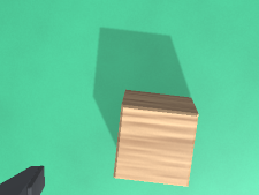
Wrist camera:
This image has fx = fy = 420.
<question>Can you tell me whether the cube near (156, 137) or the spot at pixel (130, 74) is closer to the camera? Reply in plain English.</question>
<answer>the cube near (156, 137)</answer>
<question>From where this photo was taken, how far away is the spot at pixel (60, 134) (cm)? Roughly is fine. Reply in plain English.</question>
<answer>The spot at pixel (60, 134) sits about 22 centimeters away.</answer>
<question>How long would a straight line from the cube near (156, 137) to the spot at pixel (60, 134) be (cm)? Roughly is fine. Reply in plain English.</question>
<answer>Somewhere around 6 centimeters.</answer>
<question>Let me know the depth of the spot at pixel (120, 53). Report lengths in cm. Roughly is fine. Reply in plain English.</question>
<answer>21 centimeters from the camera.</answer>
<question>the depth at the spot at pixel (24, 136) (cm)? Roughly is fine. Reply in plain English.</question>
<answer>22 centimeters, roughly.</answer>
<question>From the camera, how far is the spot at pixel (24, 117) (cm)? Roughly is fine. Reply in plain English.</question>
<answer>The camera is 22 centimeters from the spot at pixel (24, 117).</answer>
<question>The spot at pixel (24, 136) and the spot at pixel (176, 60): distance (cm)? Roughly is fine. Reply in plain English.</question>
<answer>They're about 9 centimeters apart.</answer>
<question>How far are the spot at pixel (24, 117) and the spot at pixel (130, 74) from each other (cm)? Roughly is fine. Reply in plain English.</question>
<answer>The distance is about 6 centimeters.</answer>
